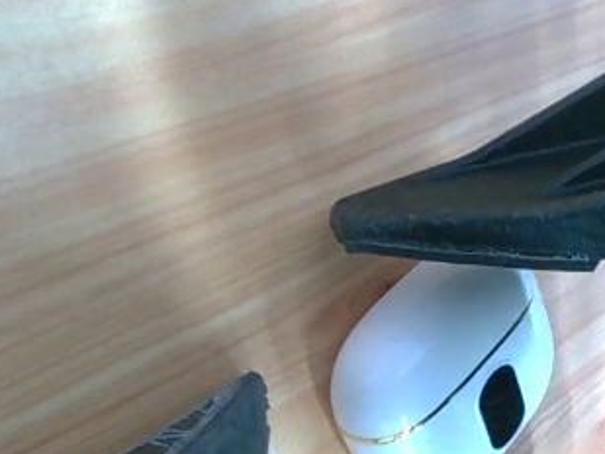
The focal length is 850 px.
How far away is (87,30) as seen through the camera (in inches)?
5.12

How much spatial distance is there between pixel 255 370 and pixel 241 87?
5.0 centimetres

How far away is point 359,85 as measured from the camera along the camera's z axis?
163 millimetres

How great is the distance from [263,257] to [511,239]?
0.047 meters

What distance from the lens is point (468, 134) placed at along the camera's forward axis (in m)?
0.184

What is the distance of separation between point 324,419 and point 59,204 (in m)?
0.067

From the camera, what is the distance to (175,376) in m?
0.146

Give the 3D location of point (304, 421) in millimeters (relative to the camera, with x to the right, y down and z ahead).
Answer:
(1, 38, 164)

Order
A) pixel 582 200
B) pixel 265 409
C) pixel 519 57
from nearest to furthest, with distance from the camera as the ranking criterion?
pixel 582 200, pixel 265 409, pixel 519 57

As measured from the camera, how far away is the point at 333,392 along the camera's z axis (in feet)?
0.524

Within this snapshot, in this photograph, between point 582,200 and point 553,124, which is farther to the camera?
point 553,124

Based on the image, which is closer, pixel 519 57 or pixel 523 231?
pixel 523 231

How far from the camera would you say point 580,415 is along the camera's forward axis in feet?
0.748

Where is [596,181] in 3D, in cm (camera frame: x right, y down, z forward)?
(4.9, -0.8, 13.6)

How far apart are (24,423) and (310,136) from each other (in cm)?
6.7

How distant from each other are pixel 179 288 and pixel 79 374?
2.1 centimetres

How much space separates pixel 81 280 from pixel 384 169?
2.50 inches

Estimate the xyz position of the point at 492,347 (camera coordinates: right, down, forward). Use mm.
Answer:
(37, 23, 161)

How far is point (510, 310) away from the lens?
165mm

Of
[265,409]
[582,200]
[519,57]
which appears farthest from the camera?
[519,57]

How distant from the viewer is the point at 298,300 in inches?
6.29

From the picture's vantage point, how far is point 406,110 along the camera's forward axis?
17.1cm
